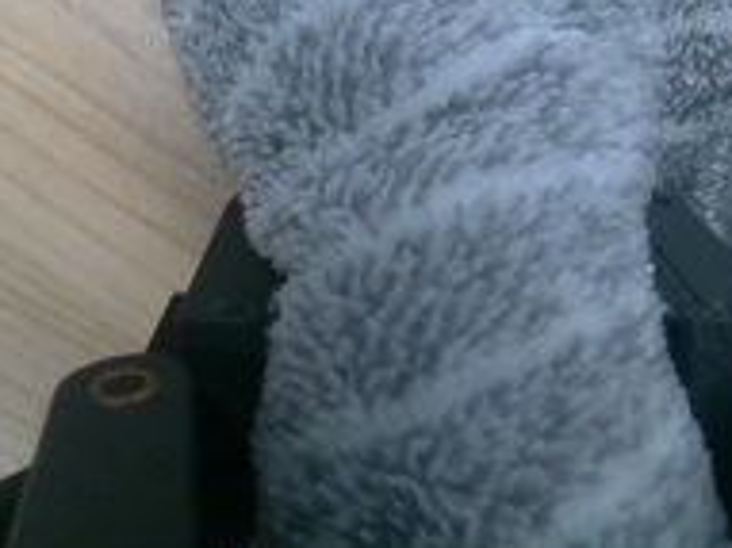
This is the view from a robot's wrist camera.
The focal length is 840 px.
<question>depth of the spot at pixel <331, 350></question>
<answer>2.8 inches</answer>
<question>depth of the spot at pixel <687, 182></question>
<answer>3.8 inches</answer>
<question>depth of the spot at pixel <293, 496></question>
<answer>2.9 inches</answer>
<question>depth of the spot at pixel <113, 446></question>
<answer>2.6 inches</answer>
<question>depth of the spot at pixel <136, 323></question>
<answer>4.6 inches</answer>
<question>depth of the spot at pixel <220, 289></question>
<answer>3.1 inches</answer>
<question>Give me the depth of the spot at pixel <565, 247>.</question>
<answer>2.7 inches</answer>
